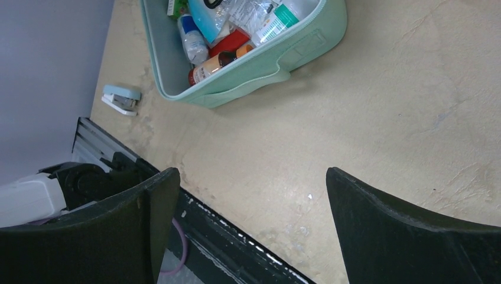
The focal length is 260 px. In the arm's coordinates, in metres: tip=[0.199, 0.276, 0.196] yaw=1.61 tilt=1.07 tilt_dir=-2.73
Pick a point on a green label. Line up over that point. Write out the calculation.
Green label: at (284, 14)
Spot straight below the gripper: (341, 166)
Offset right in the picture ≈ -0.042 m
Offset up in the picture ≈ 0.171 m
Picture right, in the arm's axes = (cos(yaw), sin(yaw)) = (cos(1.61), sin(1.61)) = (-0.039, 0.999)
Picture up, in the arm's axes = (-sin(yaw), cos(yaw)) = (-0.999, -0.039)
Move = offset right · picture right + offset up · picture up = -0.042 · (-0.039, 0.999) + 0.171 · (-0.999, -0.039) = (-0.169, -0.049) m
Target = tip + move = (0.199, 0.276) + (-0.169, -0.049) = (0.030, 0.227) m
Distance to move = √((-0.169)² + (-0.049)²) = 0.176 m
Lined up already (within 0.02 m)? 0.176 ≥ 0.02, so no
